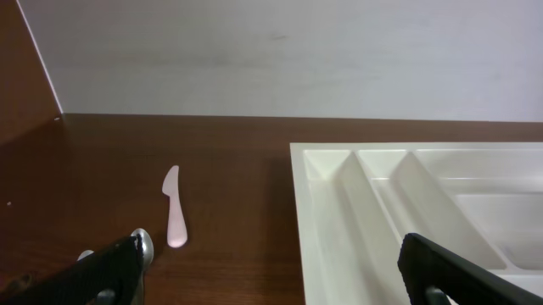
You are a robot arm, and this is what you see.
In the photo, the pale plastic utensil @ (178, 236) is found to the left of the gripper.
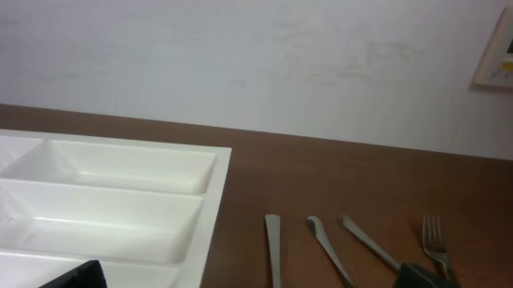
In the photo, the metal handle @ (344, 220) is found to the right of the gripper.
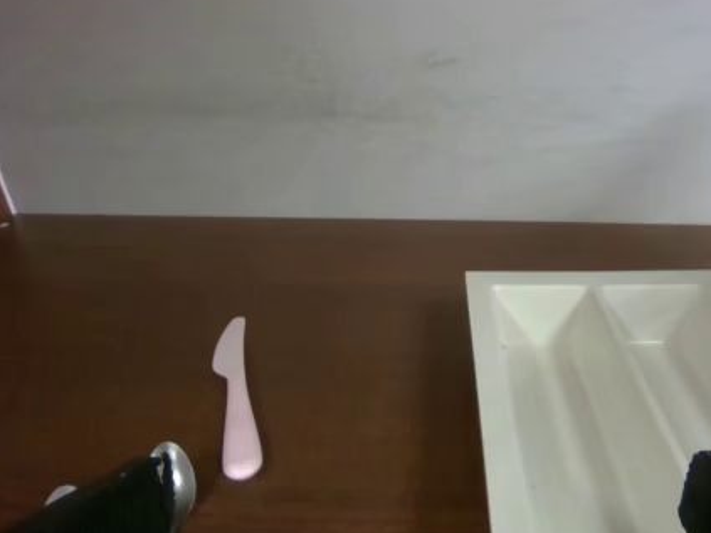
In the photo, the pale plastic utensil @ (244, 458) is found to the left of the gripper.
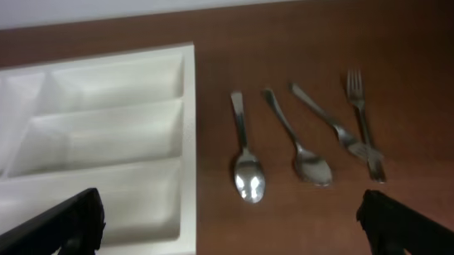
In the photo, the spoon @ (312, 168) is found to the right of the gripper.
